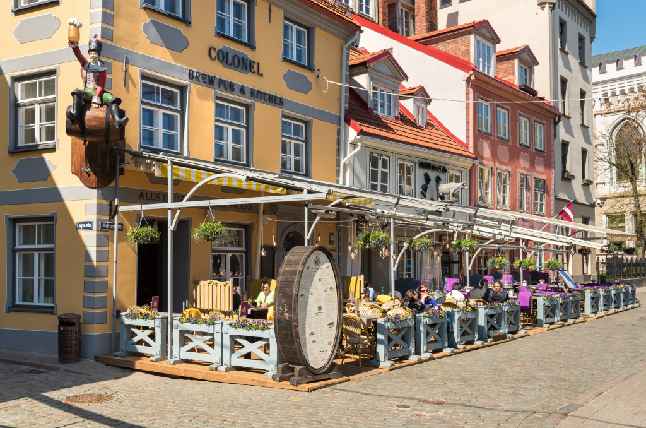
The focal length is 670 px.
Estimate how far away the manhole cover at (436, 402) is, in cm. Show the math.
Edges: (423, 401), (447, 401)
True size: about 31.4 cm
Apparent size = 447 - 423 = 24 px
Distance from the camera = focal length * true size / apparent size = 670 * 31.4 / 24 = 876.6 cm
